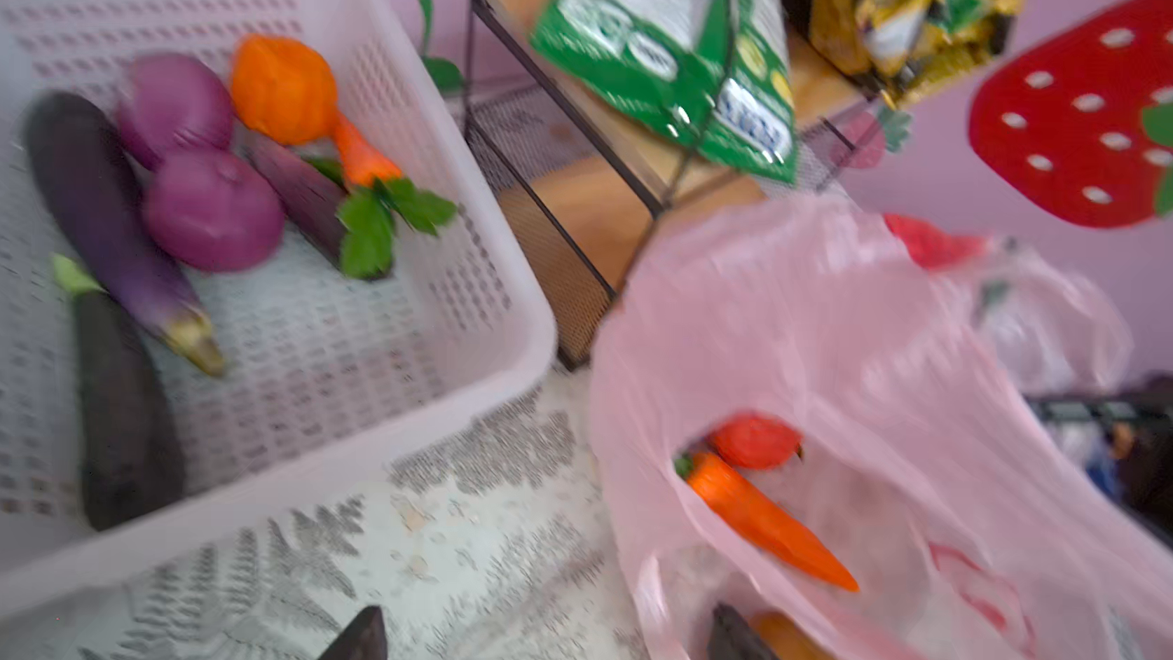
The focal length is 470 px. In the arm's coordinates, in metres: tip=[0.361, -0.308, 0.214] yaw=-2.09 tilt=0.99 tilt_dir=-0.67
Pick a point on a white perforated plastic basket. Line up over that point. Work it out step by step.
White perforated plastic basket: pixel (366, 368)
Where the gripper would land: (465, 641)
Error right in the picture ≈ -0.078 m
Error up in the picture ≈ 0.150 m
Picture right, in the arm's axes = (cos(yaw), sin(yaw)) = (cos(-2.09), sin(-2.09)) = (-0.496, -0.868)
Picture up, in the arm's axes = (-sin(yaw), cos(yaw)) = (0.868, -0.496)
Move = error right · picture right + error up · picture up = -0.078 · (-0.496, -0.868) + 0.150 · (0.868, -0.496) = (0.169, -0.007) m
Goal = tip + move = (0.361, -0.308) + (0.169, -0.007) = (0.530, -0.315) m
Length of the move = √(0.169² + (-0.007)²) = 0.169 m
Lined up to begin with (within 0.02 m)? 0.169 ≥ 0.02, so no
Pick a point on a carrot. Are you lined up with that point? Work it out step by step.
Carrot: pixel (366, 167)
Where the gripper would land: (465, 641)
Error right in the picture ≈ -0.088 m
Error up in the picture ≈ 0.251 m
Picture right, in the arm's axes = (cos(yaw), sin(yaw)) = (cos(-2.09), sin(-2.09)) = (-0.496, -0.868)
Picture up, in the arm's axes = (-sin(yaw), cos(yaw)) = (0.868, -0.496)
Move = error right · picture right + error up · picture up = -0.088 · (-0.496, -0.868) + 0.251 · (0.868, -0.496) = (0.262, -0.048) m
Goal = tip + move = (0.361, -0.308) + (0.262, -0.048) = (0.623, -0.356) m
Length of the move = √(0.262² + (-0.048)²) = 0.266 m
Lined up (within 0.02 m)? 0.266 ≥ 0.02, so no
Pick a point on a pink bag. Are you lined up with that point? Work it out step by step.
Pink bag: pixel (782, 313)
Where the gripper would land: (465, 641)
Error right in the picture ≈ 0.095 m
Error up in the picture ≈ 0.097 m
Picture right, in the arm's axes = (cos(yaw), sin(yaw)) = (cos(-2.09), sin(-2.09)) = (-0.496, -0.868)
Picture up, in the arm's axes = (-sin(yaw), cos(yaw)) = (0.868, -0.496)
Move = error right · picture right + error up · picture up = 0.095 · (-0.496, -0.868) + 0.097 · (0.868, -0.496) = (0.037, -0.131) m
Goal = tip + move = (0.361, -0.308) + (0.037, -0.131) = (0.398, -0.439) m
Length of the move = √(0.037² + (-0.131)²) = 0.136 m
Lined up (within 0.02 m)? 0.136 ≥ 0.02, so no
